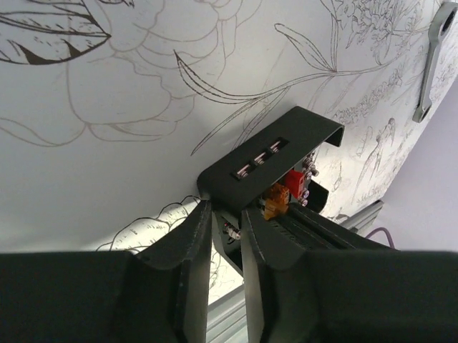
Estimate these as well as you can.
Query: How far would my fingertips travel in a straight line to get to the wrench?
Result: 30.6 cm
